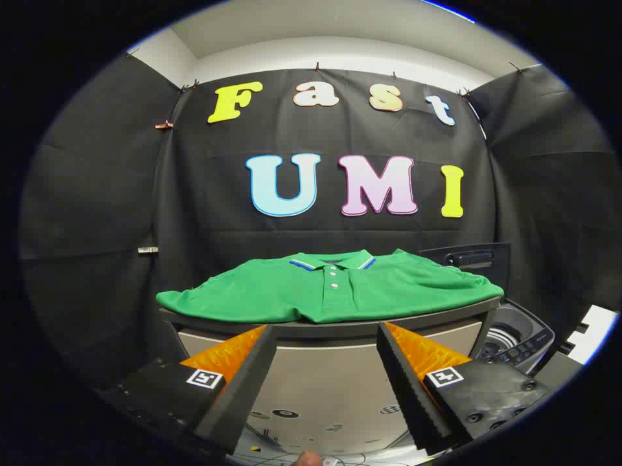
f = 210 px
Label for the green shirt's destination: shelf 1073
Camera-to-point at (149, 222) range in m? 0.828
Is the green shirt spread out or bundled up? The green shirt is spread out on the table.
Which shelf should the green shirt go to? shelf 1073
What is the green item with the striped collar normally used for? wearing on the upper body
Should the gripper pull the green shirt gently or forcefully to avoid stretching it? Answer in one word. Gently
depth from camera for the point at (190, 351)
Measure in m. 0.173
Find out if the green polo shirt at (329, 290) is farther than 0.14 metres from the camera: Yep
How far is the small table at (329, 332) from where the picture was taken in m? 0.157
